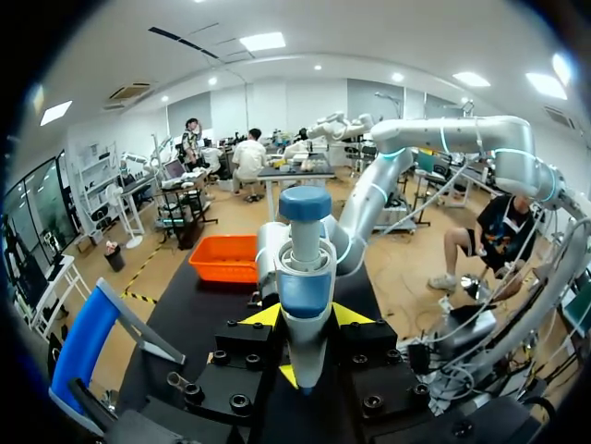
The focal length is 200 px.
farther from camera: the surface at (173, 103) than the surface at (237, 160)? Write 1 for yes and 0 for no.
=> 1
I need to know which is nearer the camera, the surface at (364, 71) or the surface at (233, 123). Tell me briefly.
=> The surface at (364, 71), by the look of it.
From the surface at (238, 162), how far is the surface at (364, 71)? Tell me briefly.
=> Looks like 3.4 m.
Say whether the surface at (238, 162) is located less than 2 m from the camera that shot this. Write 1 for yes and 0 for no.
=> 0
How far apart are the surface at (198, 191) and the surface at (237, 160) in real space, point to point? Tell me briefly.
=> It's about 0.9 m.
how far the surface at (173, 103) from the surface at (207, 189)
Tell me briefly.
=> Close to 3.5 m.
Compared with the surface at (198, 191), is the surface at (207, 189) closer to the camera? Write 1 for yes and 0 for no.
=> 0
